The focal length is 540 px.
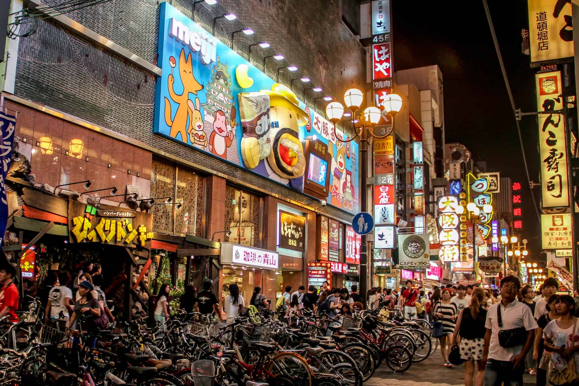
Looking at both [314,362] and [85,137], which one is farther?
[85,137]

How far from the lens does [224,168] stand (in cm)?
2417

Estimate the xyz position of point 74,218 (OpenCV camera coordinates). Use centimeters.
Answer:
(-605, 71, 1528)

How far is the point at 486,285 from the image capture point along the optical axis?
70750 mm

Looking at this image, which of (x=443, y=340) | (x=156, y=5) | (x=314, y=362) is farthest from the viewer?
(x=156, y=5)

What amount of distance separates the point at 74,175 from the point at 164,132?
4.64 meters

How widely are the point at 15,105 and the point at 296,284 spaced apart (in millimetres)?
19590

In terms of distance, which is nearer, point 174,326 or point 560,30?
point 174,326

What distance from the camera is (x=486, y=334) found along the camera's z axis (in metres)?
7.73

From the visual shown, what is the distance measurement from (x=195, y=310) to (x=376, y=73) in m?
26.0

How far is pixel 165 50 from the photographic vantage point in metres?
20.9

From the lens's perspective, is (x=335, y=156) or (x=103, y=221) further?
(x=335, y=156)

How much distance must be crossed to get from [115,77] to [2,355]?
12.8m

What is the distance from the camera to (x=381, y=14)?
4031 cm

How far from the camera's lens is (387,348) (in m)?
13.1

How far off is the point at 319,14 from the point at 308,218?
1385 cm

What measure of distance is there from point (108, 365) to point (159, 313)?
6.23 meters

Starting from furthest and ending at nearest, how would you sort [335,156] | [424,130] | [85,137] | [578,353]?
[424,130], [335,156], [85,137], [578,353]

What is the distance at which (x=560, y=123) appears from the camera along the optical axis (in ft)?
68.2

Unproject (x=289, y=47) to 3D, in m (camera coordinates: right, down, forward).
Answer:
(0.03, -8.44, 31.55)

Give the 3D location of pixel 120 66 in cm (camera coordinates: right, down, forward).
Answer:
(-589, -442, 1894)

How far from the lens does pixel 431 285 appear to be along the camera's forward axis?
56.4 m

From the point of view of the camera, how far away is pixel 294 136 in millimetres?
29312
